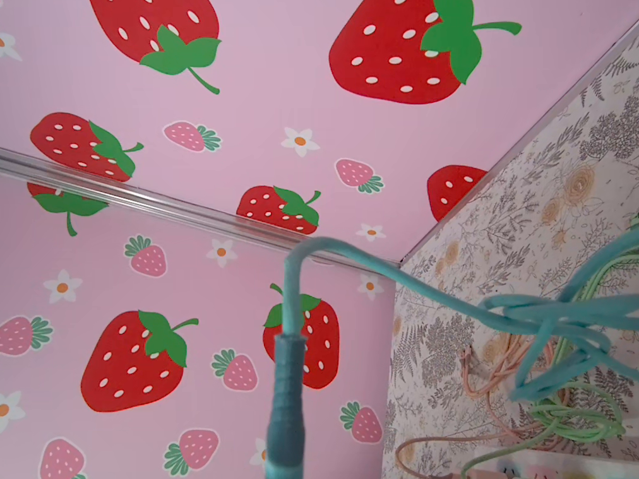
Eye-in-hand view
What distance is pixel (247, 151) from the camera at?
750mm.

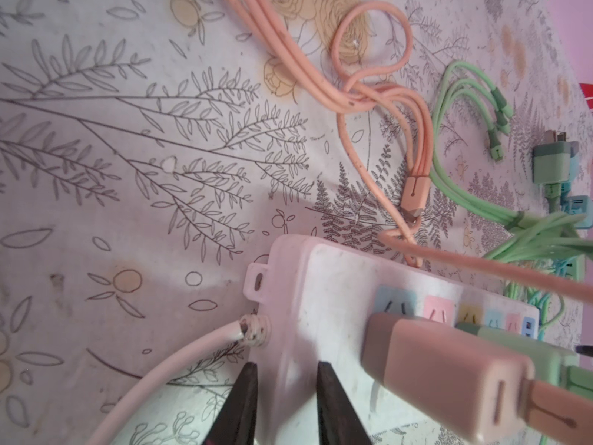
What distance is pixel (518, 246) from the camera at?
148mm.

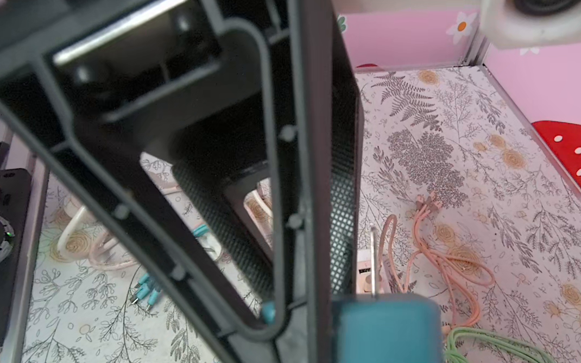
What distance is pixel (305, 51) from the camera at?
68mm.

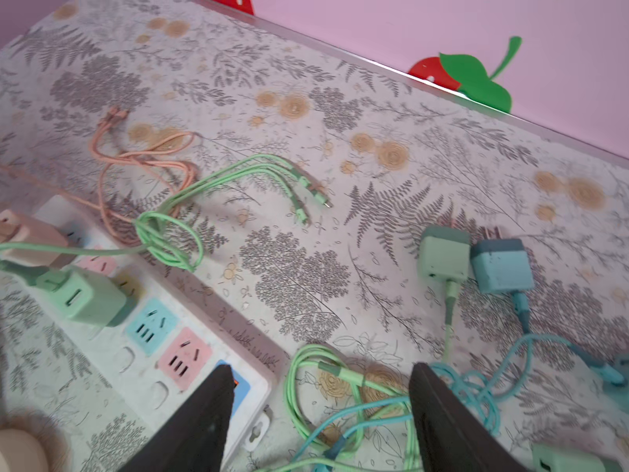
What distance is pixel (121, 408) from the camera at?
242mm.

